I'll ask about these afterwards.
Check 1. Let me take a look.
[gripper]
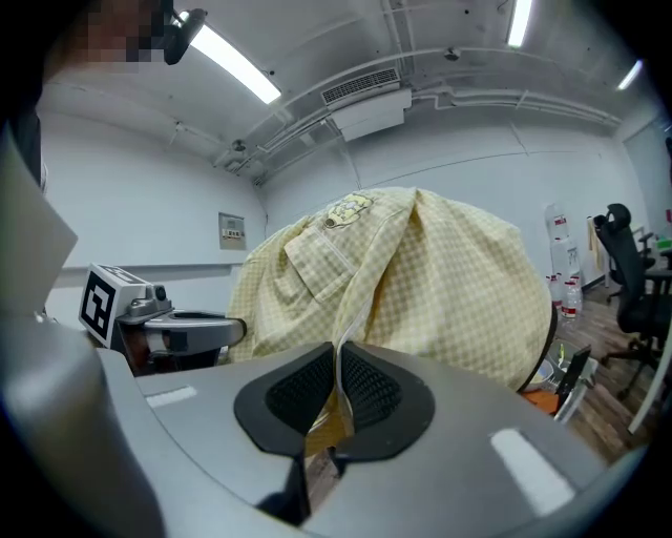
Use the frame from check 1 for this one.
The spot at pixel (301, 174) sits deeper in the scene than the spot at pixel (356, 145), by 35 centimeters.
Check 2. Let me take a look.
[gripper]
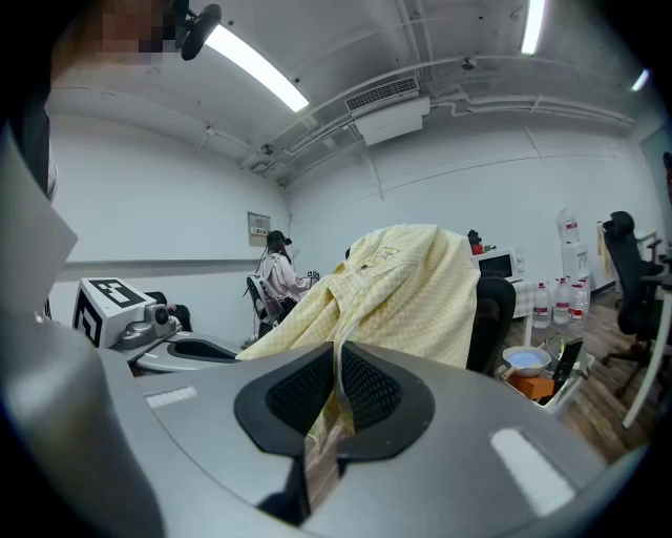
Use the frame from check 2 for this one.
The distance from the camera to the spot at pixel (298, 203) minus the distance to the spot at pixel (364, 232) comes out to 55 centimeters.
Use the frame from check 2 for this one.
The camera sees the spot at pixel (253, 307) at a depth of 220 centimeters.
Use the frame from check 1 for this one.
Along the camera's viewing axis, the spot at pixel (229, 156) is 188 centimeters out.
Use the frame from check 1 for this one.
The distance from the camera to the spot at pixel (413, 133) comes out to 177 centimeters.
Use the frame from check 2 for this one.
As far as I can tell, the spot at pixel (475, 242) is 104 centimeters from the camera.
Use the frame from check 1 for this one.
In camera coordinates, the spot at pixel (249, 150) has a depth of 194 centimeters.
